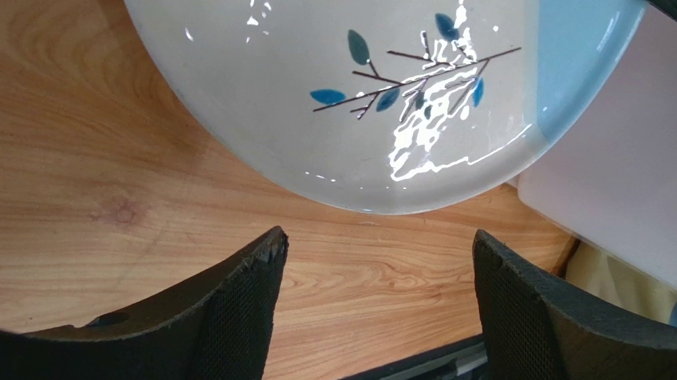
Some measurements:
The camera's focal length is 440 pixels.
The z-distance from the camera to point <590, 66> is 0.19 m.
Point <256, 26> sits 0.14 m from the camera.
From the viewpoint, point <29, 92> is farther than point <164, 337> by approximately 0.06 m.
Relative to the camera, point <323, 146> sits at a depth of 0.17 m.
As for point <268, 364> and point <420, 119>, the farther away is point <268, 364>.
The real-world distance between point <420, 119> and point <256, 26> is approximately 0.07 m.
